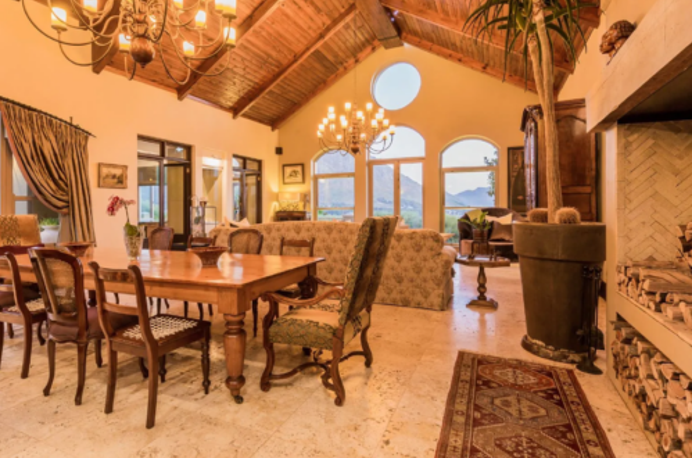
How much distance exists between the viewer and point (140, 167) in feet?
20.7

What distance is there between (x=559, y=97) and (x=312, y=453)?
24.8 feet

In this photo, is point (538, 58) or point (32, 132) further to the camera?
point (32, 132)

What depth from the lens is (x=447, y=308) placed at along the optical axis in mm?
3979

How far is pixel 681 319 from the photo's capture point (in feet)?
4.90

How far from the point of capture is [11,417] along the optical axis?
184 centimetres

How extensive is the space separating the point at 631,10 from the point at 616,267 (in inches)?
55.8

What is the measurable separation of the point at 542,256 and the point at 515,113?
639 cm

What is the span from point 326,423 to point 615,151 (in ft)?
7.12

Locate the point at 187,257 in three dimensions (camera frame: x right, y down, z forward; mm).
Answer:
(-1261, 222, 2900)

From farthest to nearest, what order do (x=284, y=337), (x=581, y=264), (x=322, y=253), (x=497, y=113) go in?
1. (x=497, y=113)
2. (x=322, y=253)
3. (x=581, y=264)
4. (x=284, y=337)

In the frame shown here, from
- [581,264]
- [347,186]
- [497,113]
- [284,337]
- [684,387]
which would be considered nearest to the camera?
[684,387]

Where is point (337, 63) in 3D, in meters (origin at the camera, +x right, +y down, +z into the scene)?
(-0.22, -3.99, 8.77)

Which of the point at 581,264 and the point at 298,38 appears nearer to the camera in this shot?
the point at 581,264

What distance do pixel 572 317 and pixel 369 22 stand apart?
6.60 meters

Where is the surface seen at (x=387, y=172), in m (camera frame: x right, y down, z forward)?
(1.00, -1.40, 9.17)

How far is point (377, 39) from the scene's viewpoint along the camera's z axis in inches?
331

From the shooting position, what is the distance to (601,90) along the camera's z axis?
81.7 inches

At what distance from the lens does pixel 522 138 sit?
7856 millimetres

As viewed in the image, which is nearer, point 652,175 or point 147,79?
point 652,175

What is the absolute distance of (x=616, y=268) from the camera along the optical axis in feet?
7.38

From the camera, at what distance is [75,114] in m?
5.03

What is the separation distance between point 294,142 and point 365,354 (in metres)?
8.14
